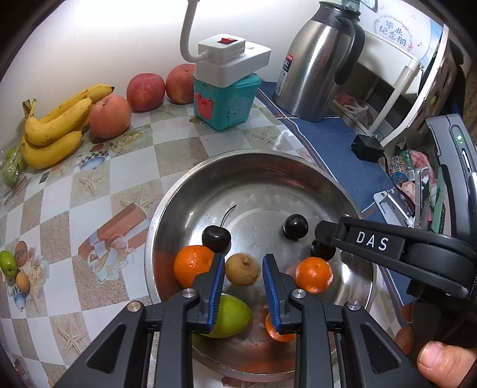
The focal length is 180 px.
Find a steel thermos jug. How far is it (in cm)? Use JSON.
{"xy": [316, 66], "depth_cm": 23.5}
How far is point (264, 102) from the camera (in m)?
0.329
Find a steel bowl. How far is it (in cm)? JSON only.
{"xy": [185, 191], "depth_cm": 16.9}
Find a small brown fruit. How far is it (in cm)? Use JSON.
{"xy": [242, 269], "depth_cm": 12.4}
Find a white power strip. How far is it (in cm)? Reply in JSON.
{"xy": [232, 60], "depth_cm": 15.5}
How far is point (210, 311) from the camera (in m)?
0.068
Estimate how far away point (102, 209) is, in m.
0.166
